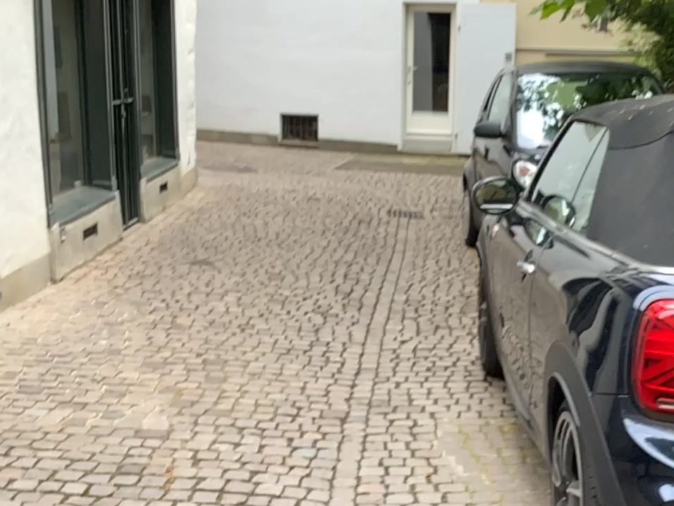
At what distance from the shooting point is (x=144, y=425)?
4581 millimetres

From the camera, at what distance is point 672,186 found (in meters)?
3.13

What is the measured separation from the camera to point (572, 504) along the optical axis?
3170mm

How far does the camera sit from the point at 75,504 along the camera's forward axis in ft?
12.3

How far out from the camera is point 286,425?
464 centimetres

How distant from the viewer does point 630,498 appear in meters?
2.76
